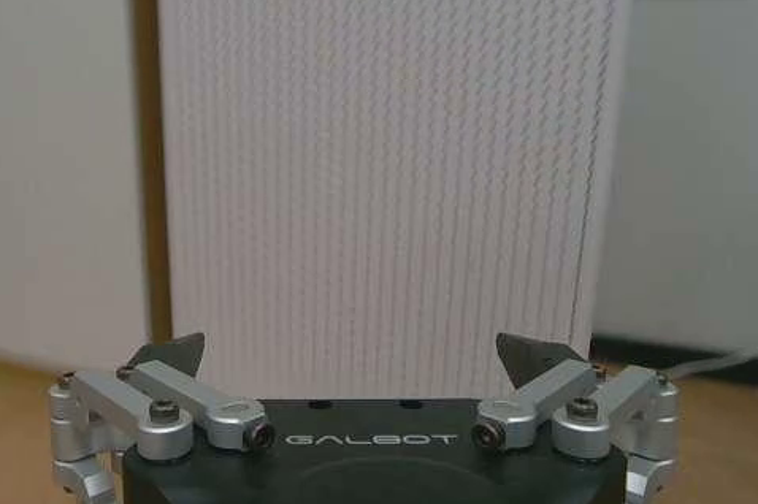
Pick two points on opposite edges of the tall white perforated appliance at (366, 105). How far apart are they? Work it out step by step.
Physical span ≈ 49.6 cm
Opposite edges: (164, 105), (616, 105)
Span in pixels = 616 − 164 = 452 px
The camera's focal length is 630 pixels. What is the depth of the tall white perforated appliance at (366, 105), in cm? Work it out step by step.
Depth = focal length × physical span ÷ span in pixels = 630 × 49.6 ÷ 452 = 69.1 cm
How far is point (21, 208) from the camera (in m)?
0.856
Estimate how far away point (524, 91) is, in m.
0.621
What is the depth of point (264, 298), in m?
0.765
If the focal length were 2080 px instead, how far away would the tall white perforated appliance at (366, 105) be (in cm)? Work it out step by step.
Depth = focal length × physical span ÷ span in pixels = 2080 × 49.6 ÷ 452 = 228.2 cm
